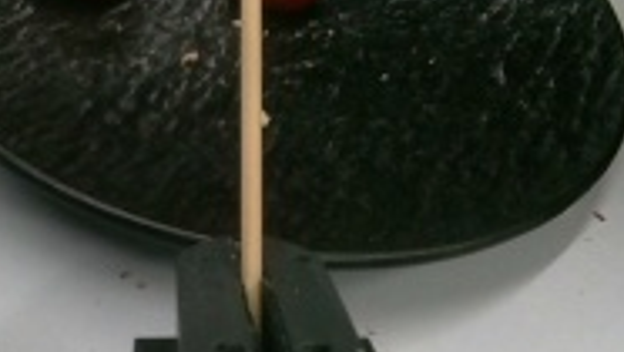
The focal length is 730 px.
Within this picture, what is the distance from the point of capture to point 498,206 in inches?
6.87

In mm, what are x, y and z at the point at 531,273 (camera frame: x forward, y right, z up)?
(193, 53, -25)

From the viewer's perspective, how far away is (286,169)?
6.99 inches

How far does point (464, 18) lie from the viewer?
240mm

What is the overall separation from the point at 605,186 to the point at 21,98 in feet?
0.52

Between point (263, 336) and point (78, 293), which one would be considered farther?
point (78, 293)

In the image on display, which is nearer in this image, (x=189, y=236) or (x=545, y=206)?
(x=189, y=236)

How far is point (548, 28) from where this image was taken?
0.775ft

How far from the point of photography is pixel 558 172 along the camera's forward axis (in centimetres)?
18.7

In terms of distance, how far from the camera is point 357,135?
0.636ft

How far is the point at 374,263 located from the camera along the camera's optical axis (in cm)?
15.3

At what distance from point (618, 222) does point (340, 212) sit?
90 mm

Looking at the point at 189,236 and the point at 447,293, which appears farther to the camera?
the point at 447,293

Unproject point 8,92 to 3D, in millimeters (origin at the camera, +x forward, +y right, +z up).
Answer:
(163, -70, 20)

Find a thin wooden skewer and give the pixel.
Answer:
(249, 58)

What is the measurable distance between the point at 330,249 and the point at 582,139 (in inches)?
3.24

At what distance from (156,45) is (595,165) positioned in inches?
4.50

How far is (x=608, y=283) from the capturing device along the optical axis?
0.20m
